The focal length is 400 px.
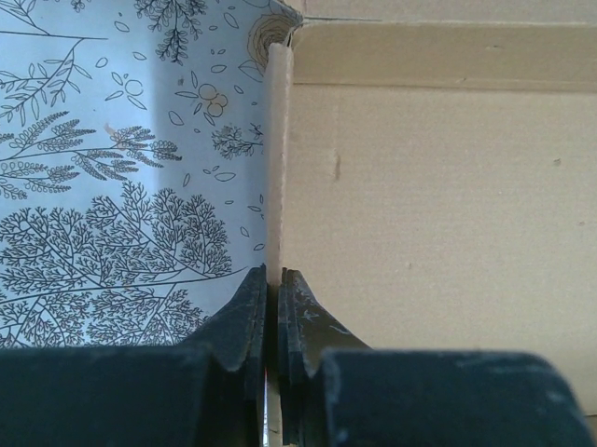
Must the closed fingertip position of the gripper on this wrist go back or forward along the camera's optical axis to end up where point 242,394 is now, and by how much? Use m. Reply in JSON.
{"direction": "back", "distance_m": 0.104}

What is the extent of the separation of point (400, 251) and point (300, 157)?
0.219 ft

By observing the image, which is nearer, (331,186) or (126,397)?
(126,397)

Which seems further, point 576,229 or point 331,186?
point 576,229

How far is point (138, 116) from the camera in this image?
0.196m

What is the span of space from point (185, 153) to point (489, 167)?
0.498ft

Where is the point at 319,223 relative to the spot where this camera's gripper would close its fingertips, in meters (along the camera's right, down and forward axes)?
(0.017, -0.020, 0.037)

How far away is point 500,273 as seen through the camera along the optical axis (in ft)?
0.682

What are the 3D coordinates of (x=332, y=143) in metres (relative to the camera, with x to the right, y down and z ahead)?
(0.015, -0.036, 0.181)

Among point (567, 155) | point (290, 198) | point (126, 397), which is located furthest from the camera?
point (567, 155)

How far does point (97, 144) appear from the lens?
0.617 ft

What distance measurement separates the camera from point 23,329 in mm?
176

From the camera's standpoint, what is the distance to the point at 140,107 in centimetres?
19.6

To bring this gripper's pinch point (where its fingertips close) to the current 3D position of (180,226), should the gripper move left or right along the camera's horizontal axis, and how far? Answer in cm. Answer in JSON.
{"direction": "left", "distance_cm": 5.4}

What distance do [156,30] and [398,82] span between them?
12.2cm

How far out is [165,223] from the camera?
0.202m

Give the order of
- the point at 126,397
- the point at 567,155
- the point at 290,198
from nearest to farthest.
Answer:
the point at 126,397
the point at 290,198
the point at 567,155

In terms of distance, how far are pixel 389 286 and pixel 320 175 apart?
0.065 m

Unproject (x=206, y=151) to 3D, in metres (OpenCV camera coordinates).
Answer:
(-0.049, -0.038, 0.211)

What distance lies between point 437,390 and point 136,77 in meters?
0.206

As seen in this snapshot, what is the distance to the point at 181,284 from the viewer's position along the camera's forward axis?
207 mm

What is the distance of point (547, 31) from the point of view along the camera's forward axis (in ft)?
0.462

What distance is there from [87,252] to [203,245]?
56 mm

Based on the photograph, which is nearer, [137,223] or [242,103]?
[137,223]

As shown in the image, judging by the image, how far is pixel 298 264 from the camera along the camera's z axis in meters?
0.186

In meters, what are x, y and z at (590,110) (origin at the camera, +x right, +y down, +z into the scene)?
(0.145, -0.056, 0.203)

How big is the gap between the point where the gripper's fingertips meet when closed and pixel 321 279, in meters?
0.045
